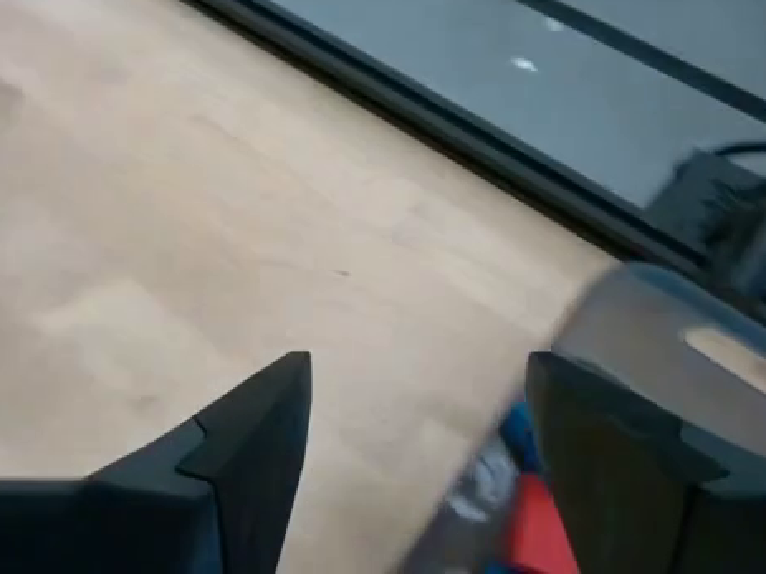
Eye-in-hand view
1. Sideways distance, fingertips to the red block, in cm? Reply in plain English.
The side offset from the fingertips to the red block works out to 5.8 centimetres to the right.
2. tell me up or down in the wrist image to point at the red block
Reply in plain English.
To face the red block head-on, the arm should shift in its camera frame down.
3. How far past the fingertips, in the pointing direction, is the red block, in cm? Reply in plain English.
Depth-wise, along the approach, the red block lies in front of the fingers by 6.8 centimetres.
